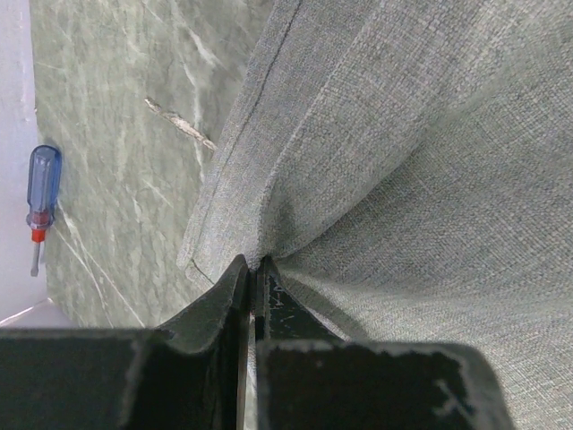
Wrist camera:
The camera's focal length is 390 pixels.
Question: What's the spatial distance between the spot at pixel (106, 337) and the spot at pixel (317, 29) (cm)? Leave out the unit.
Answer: 15

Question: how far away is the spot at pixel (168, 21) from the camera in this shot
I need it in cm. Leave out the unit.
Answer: 19

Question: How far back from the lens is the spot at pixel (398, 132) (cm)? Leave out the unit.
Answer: 13

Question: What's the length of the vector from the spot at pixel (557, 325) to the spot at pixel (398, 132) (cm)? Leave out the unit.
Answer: 8

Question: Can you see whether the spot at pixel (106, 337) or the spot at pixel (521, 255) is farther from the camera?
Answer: spot at pixel (521, 255)

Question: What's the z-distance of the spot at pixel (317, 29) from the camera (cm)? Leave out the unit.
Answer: 15

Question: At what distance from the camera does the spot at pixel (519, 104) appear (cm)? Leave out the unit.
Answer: 12

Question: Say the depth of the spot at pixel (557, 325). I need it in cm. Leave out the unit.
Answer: 13

